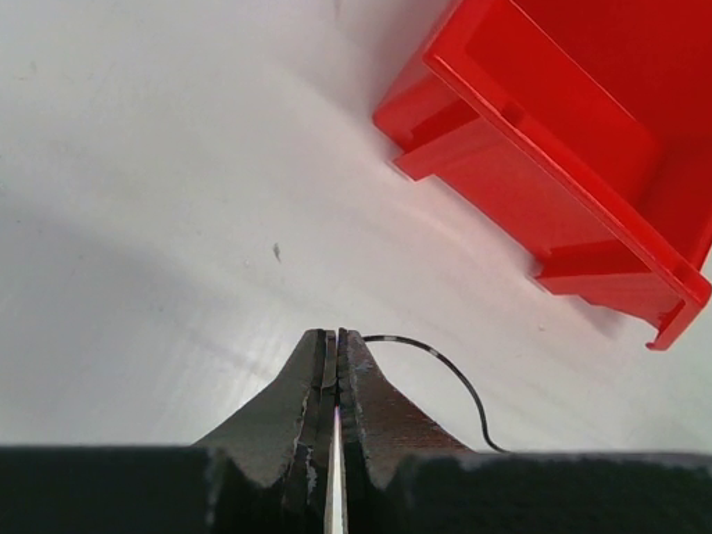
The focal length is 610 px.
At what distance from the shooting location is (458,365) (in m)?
0.275

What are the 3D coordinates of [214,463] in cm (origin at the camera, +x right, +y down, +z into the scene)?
(-0.8, 1.1, 3.3)

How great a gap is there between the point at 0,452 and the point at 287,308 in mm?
216

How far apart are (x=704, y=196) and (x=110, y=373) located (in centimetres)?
27.7

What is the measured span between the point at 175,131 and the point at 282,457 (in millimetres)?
193

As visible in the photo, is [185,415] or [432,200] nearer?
[185,415]

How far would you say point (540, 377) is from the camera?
0.953 ft

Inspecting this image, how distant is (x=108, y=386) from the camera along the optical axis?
8.74 inches

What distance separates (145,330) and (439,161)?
0.133 meters

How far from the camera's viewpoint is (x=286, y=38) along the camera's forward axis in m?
0.257

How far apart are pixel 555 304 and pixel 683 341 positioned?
3.41 inches

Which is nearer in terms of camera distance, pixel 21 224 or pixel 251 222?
pixel 21 224

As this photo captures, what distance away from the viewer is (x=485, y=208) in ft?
0.911

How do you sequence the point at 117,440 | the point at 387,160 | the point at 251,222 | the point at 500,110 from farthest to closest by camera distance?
the point at 387,160
the point at 251,222
the point at 117,440
the point at 500,110

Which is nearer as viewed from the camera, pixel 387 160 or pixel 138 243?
pixel 138 243

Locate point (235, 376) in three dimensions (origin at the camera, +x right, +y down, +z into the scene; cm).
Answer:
(-4.8, 4.4, 23.9)

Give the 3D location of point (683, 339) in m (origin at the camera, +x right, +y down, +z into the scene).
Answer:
(0.177, 0.039, 0.326)

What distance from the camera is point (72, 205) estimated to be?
0.222 meters

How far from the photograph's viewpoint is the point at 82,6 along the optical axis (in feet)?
0.752

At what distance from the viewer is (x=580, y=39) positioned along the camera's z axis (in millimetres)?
294

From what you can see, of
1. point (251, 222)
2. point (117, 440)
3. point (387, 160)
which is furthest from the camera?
point (387, 160)

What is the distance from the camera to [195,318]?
0.772ft

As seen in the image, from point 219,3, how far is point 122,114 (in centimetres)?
6.3
